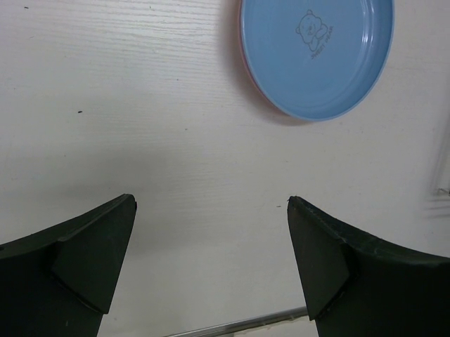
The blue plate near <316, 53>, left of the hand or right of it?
right
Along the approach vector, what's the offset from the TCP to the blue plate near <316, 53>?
around 23.0 cm
